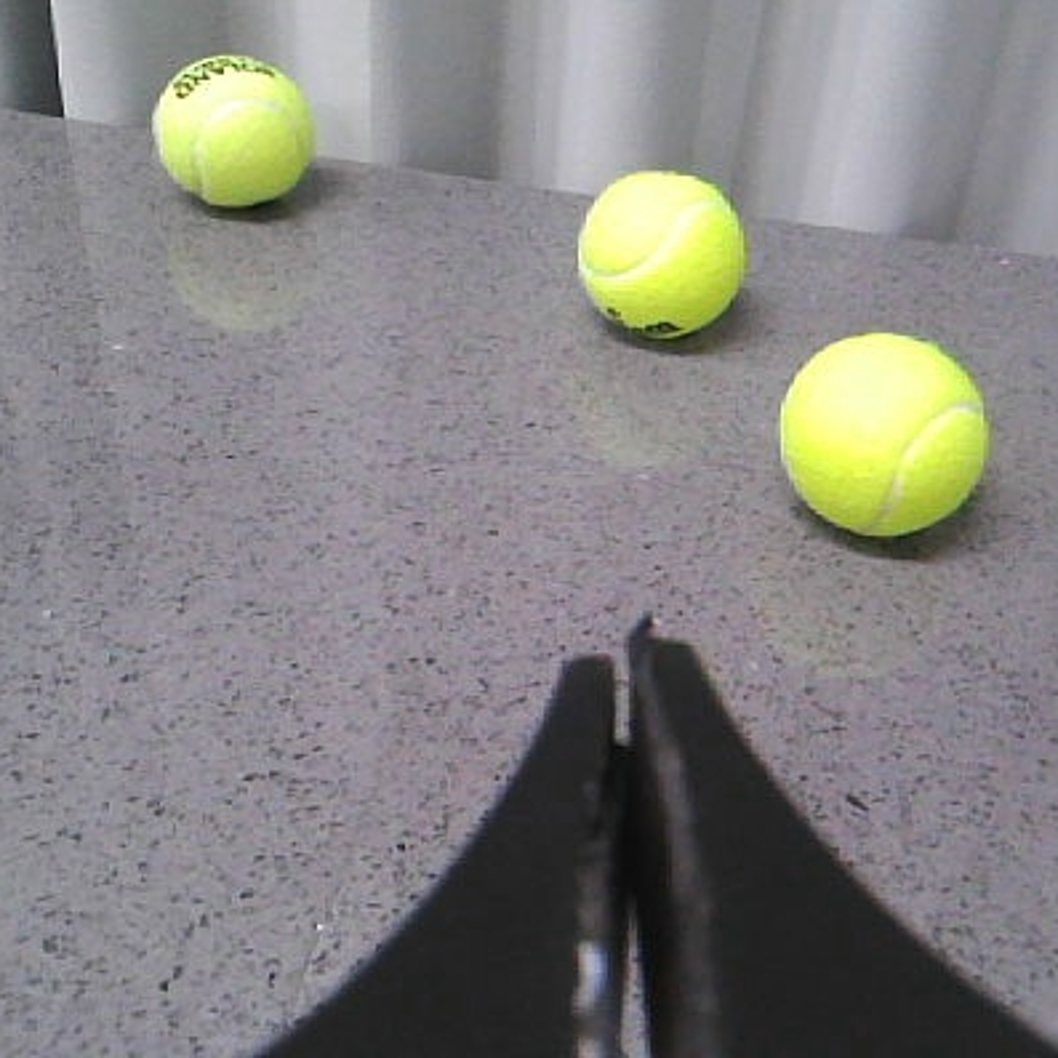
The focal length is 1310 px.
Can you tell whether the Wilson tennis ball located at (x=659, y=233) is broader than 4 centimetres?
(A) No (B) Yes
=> (B)
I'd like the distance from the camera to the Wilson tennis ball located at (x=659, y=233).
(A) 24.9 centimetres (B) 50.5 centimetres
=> (B)
